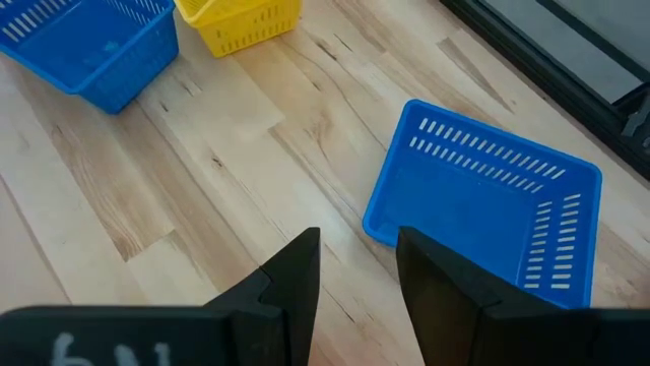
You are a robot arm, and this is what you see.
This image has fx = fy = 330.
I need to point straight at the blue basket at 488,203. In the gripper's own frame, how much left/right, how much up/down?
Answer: Right: 12.6 cm, down: 5.9 cm.
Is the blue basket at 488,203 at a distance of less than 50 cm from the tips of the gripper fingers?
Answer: Yep.
